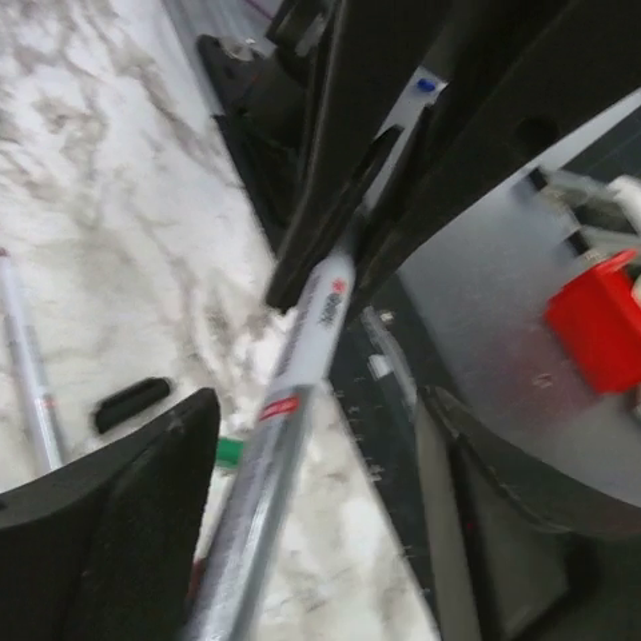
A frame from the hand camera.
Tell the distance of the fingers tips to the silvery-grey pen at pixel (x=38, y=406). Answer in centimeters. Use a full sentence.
Right now, the silvery-grey pen at pixel (x=38, y=406) is 15.9 cm from the gripper tips.
